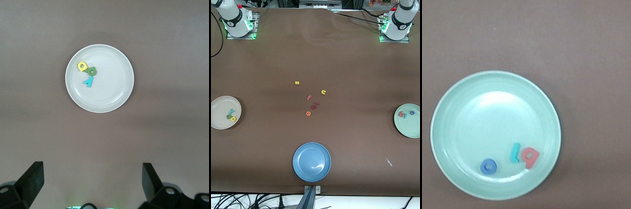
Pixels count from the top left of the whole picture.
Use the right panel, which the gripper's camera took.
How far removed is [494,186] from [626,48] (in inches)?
11.87

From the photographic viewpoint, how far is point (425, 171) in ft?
1.933

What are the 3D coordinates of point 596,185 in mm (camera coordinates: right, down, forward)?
(115, 132, 577)

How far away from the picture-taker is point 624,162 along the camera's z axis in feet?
1.885

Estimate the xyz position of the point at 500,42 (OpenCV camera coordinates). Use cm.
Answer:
(-3.9, -9.5, 58.0)

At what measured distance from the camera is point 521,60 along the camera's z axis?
0.579 meters

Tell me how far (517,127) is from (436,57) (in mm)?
165

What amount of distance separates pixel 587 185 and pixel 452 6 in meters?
0.351

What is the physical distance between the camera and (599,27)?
573 millimetres

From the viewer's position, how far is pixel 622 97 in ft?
1.880

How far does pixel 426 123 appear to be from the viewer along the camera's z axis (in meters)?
0.587

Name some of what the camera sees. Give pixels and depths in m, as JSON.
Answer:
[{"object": "green plate", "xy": [474, 132], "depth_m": 0.580}]

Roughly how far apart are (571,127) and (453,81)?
0.199 meters

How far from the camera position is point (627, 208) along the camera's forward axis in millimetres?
575

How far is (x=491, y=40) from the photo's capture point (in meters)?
0.580
